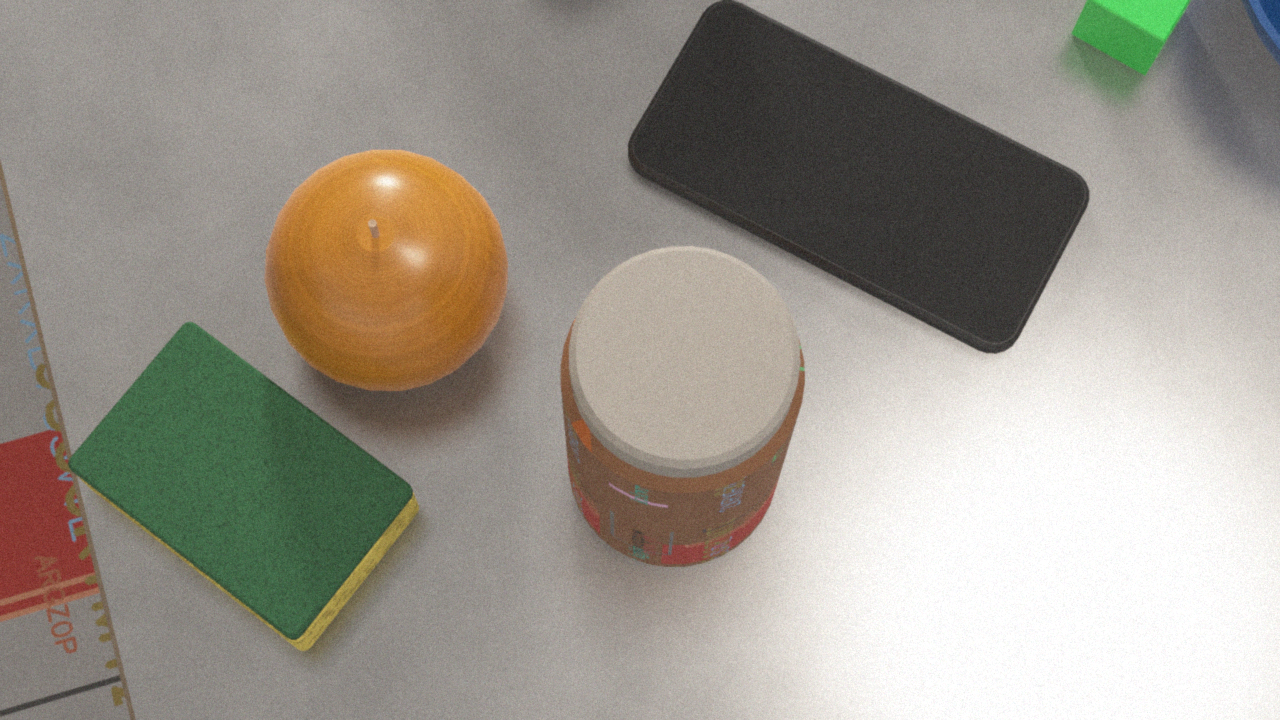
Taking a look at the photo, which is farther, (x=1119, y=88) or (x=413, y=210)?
(x=1119, y=88)

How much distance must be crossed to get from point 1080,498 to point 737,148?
16.5cm

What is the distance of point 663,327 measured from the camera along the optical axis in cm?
61.9

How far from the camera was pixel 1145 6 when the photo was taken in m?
0.763

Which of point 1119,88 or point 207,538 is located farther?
point 1119,88

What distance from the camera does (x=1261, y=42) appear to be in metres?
0.792

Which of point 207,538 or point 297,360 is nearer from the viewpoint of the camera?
point 207,538

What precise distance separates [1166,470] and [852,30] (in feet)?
0.615

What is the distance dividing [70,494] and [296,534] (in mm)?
791

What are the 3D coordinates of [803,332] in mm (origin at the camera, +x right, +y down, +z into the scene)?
(55, -9, 761)

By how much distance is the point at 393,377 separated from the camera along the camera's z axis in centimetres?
71.0

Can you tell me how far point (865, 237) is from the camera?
0.762 m

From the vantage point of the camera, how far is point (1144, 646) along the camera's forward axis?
2.405 feet

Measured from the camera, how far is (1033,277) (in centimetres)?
75.9

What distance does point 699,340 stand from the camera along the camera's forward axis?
618 mm

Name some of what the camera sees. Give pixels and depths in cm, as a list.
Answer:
- phone (859, 175): 76.8 cm
- sponge (246, 485): 71.5 cm

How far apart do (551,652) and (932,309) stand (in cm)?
17.1

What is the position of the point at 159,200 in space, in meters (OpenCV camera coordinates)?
(-0.164, -0.055, 0.772)
